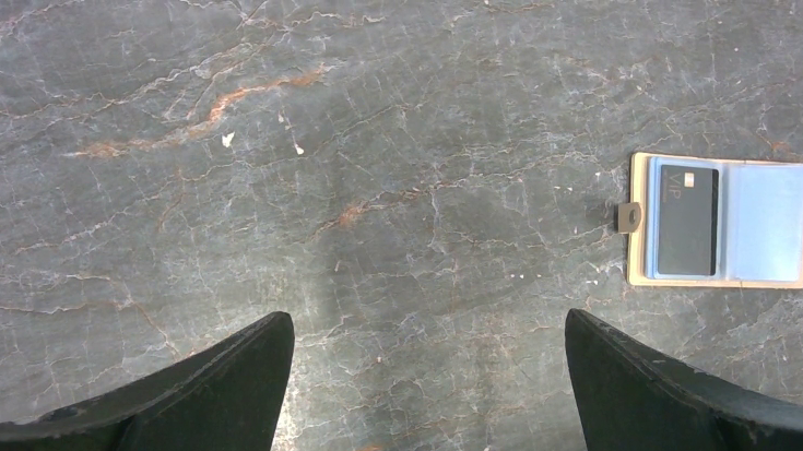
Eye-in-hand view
Q1. Would the test x > width / 2 evaluate to true for the card holder at (717, 237)?
Options: no | yes
A1. yes

Q2. If the card holder at (717, 237) were shoved to the right across the picture, would it head toward the edge or the middle?
Options: the edge | the middle
A2. the edge

